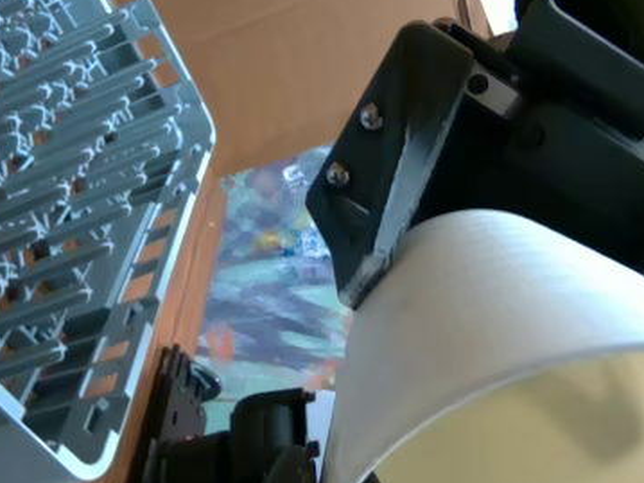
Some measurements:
Query: What's the range from the camera to the spot at 404,103? Tell me briefly.
Result: Maybe 14.9 cm.
Query: What's farther from the viewpoint: the spot at 555,52 or the spot at 336,343? Answer in a sentence.
Result: The spot at 336,343 is further away.
Query: Between the spot at 302,307 and the spot at 537,153, which is at greater depth? Answer in a sentence.
Result: It would be the spot at 302,307.
Query: Could you check if the spot at 313,349 is closer to the camera than 300 cm? Reply YES or NO.
Result: YES
